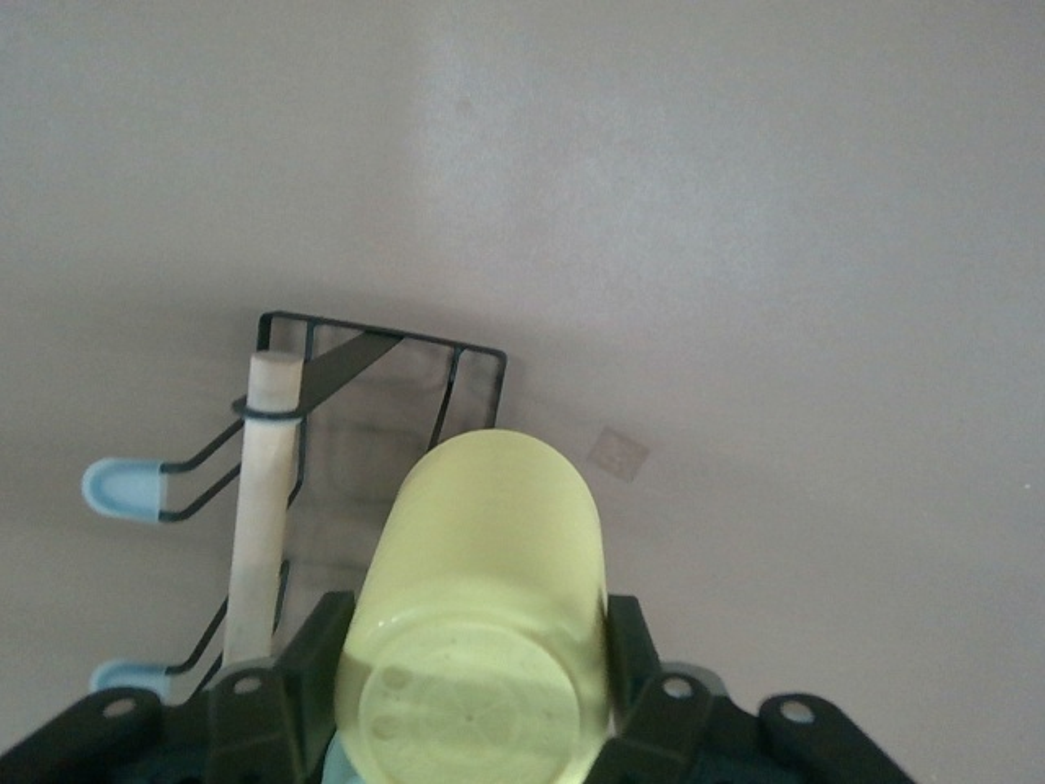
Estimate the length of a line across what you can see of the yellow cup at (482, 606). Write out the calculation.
Real size ≈ 5.3 cm
Edges: (358, 606), (603, 606)
Size in pixels = 603 − 358 = 245 px
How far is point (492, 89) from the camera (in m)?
0.318
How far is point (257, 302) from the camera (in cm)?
33.9
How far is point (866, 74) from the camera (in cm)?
31.8
